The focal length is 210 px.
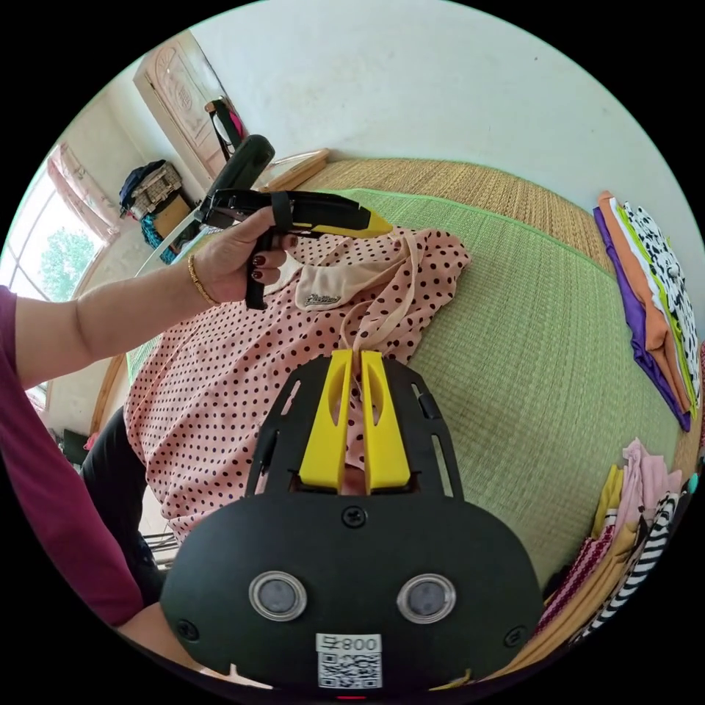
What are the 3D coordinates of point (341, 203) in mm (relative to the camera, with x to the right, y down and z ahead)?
(-12, -138, 155)

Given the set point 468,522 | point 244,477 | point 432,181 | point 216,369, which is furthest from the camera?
point 432,181

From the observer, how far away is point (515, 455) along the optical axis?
0.482ft

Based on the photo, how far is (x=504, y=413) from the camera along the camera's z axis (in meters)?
0.166

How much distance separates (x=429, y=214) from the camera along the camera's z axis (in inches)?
11.87

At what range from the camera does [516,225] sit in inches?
9.81

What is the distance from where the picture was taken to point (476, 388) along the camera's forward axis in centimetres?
18.4

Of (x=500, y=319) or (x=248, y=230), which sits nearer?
(x=248, y=230)

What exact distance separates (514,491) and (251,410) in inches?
11.84

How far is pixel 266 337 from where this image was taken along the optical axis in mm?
260

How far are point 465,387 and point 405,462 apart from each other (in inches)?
6.09

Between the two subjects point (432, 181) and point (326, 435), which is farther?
point (432, 181)

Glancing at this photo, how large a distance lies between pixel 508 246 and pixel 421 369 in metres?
0.254

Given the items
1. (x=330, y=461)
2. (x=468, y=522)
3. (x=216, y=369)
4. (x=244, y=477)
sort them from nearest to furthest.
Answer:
(x=468, y=522) < (x=330, y=461) < (x=244, y=477) < (x=216, y=369)

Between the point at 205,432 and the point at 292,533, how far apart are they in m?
0.281

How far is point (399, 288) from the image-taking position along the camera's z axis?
0.220 m

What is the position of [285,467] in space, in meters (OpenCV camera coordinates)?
(-0.023, 0.036, 0.060)

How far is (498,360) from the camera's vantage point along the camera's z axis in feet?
0.616

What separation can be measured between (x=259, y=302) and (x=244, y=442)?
159mm

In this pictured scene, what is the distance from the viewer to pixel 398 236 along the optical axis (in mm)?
268

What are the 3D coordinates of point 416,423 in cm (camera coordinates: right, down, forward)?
(2.4, 2.6, 7.7)

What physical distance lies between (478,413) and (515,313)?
0.134 metres
